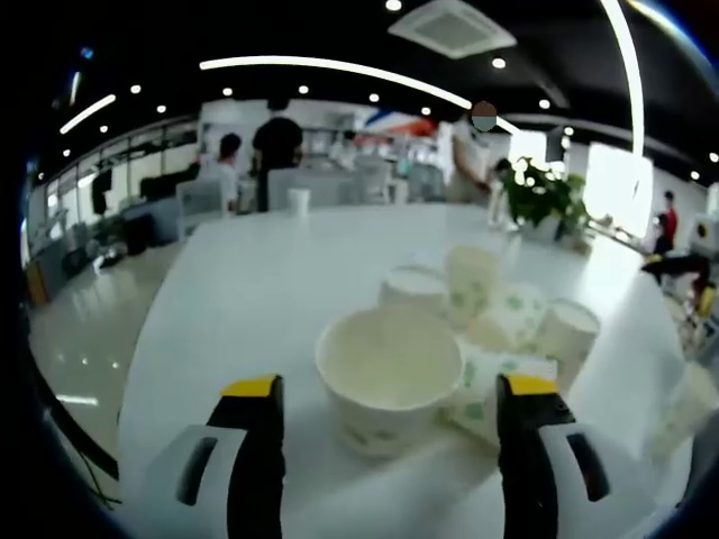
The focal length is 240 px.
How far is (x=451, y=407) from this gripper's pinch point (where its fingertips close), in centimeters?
5.8

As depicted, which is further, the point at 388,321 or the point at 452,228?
the point at 452,228

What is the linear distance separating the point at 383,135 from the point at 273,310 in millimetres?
5356

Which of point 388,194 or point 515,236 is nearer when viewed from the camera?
point 515,236

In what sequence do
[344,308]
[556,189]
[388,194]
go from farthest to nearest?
[388,194], [556,189], [344,308]

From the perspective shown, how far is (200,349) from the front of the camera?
0.189 meters

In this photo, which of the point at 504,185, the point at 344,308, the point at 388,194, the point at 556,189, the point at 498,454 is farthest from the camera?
the point at 388,194

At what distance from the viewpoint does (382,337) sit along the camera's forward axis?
0.132 m

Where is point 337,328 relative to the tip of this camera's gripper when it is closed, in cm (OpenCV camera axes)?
(-2.2, -2.2, 0.3)

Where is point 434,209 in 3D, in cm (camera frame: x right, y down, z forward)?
(23.9, -30.7, 105.7)

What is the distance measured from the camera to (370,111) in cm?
437.2

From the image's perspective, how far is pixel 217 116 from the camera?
9.367ft

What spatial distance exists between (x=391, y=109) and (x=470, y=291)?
5.741m

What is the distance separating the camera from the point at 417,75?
3085mm

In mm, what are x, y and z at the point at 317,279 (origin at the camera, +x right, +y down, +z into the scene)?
(-100, 4, 359)

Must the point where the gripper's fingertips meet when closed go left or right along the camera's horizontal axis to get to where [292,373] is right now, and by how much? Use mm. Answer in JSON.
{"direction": "left", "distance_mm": 77}

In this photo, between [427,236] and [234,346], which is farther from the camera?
[427,236]

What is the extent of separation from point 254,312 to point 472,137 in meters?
1.612

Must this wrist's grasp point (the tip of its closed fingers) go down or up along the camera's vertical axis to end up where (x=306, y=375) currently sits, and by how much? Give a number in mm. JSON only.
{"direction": "down", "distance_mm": 37}

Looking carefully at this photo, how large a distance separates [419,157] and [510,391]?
590.4 centimetres

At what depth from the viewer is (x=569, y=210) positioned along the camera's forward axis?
621 mm

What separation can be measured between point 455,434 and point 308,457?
0.107 metres

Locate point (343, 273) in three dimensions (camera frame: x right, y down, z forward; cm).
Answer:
(-6.3, -0.4, 38.1)

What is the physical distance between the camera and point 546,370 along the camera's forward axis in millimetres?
113

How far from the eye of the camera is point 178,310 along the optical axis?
0.780 feet

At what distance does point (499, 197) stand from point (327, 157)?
4.438 meters

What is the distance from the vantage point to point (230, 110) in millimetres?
2958
